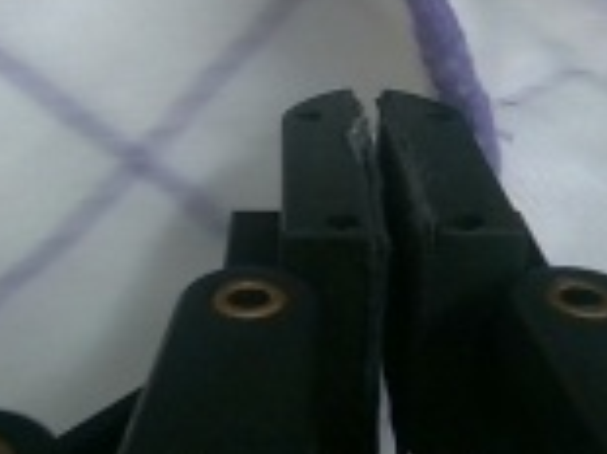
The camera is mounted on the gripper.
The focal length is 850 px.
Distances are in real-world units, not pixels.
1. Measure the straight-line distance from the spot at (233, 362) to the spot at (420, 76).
Around 6.7 cm.
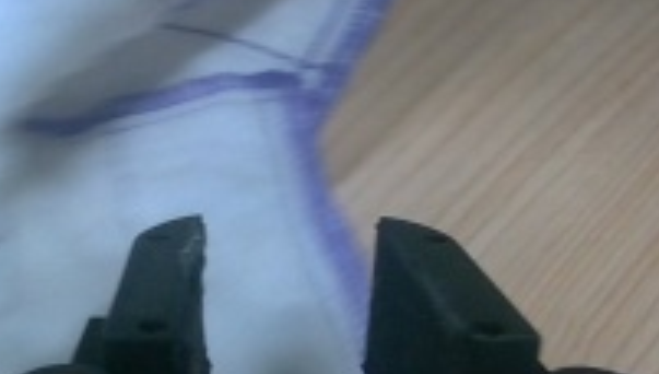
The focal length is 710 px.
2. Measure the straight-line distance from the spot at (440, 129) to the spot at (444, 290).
Around 10.2 cm.
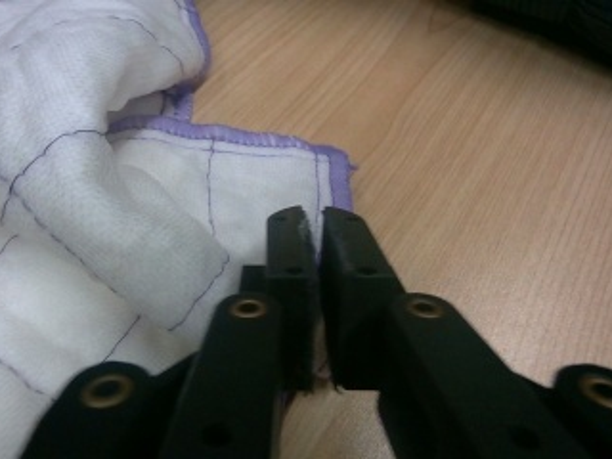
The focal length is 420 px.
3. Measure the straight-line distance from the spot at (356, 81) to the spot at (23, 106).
Around 12.3 cm.
